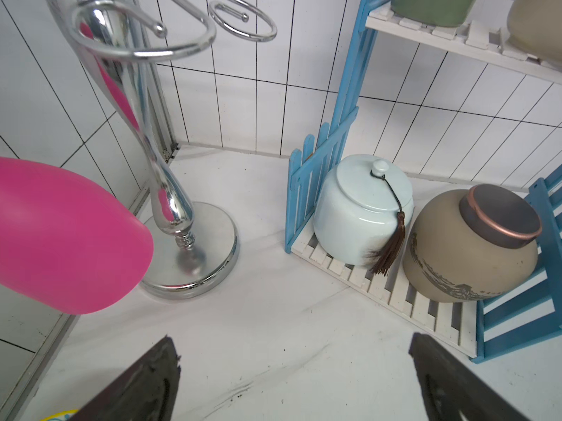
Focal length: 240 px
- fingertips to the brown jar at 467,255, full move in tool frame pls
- 7.4in right; 2.6in down; 5.6in forward
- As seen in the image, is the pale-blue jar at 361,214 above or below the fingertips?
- above
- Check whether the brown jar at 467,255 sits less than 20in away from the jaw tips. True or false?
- true
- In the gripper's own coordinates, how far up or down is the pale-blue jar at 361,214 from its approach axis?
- 1.8in down
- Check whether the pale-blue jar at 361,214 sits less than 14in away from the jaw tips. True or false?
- true
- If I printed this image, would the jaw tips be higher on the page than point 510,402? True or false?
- true
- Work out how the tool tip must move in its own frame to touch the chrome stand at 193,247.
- 5.4in left; 4.2in down; 8.5in forward
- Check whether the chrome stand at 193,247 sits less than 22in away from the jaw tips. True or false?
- true
